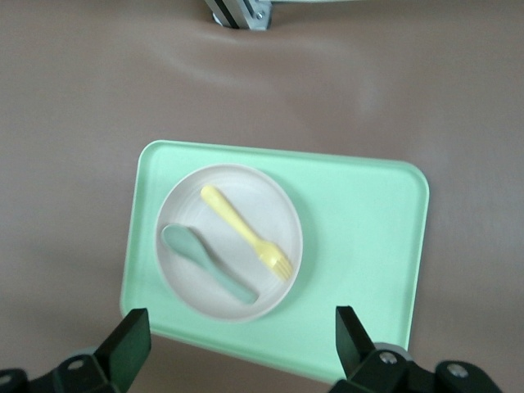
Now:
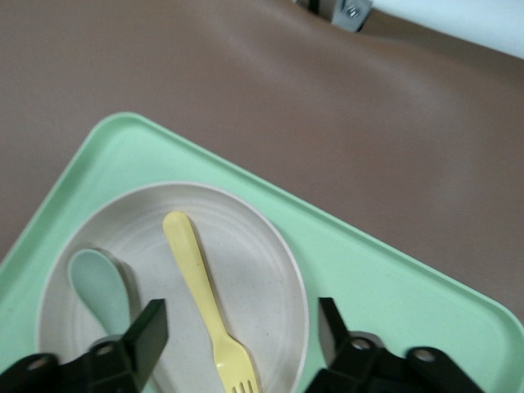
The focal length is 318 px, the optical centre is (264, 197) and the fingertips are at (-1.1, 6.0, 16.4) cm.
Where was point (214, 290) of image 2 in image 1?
[244, 220]
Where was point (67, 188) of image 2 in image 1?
[140, 199]
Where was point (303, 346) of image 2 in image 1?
[299, 233]
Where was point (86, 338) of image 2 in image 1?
[188, 271]
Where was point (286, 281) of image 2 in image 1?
[280, 199]
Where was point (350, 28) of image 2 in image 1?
[262, 27]
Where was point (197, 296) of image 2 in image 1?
[236, 227]
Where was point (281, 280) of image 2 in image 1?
[277, 199]
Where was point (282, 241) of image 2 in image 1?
[269, 178]
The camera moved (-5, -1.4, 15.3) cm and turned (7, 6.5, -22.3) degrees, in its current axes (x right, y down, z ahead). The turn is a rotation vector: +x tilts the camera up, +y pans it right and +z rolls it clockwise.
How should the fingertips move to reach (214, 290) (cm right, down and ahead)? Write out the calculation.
Match in image 1: (244, 220)
Lens distortion: small
Corrected for the turn = (244, 220) rotated by (-7, -6.5, 22.3) degrees = (193, 243)
Shift in y = 243 − 290 = -47 px
Pixels from centre = 243 − 197 = 46 px
Depth = (focal length × move down − pixels from centre × move ahead) / shift = (318 × (-1.4) − 46 × 15.3) / (-47) = (-445.2 − 703.8) / (-47) = -1149 / (-47) = 24.4 cm
Right of the camera = (x − centre x) × depth / focal length = (214 − 264) × 24.4 / 318 = -3.8 cm
Down from the camera = (y − centre y) × depth / focal length = (290 − 197) × 24.4 / 318 = 7.1 cm
From the fingertips = (right, down, depth) − fingertips = (-3.8, 7.1, 24.4) − (-1.1, 6.0, 16.4) = (-2.7, 1.1, 8.0) cm
Would the fingertips close on that exact spot? no
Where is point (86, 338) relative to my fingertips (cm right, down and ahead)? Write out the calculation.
Match in image 1: (188, 271)
Lens distortion: small
Corrected for the turn = (188, 271) rotated by (-7, -6.5, 22.3) degrees = (114, 271)
Shift in y = 271 − 338 = -67 px
Pixels from centre = 271 − 197 = 74 px
Depth = (focal length × move down − pixels from centre × move ahead) / shift = (318 × (-1.4) − 74 × 15.3) / (-67) = (-445.2 − 1132.2) / (-67) = -1577.4 / (-67) = 23.5 cm
Right of the camera ≈ -13.3 cm
Down from the camera ≈ 10.6 cm
From the fingertips = (right, down, depth) − fingertips = (-13.3, 10.6, 23.5) − (-1.1, 6.0, 16.4) = (-12.2, 4.6, 7.1) cm
Would the fingertips close on that exact spot? no
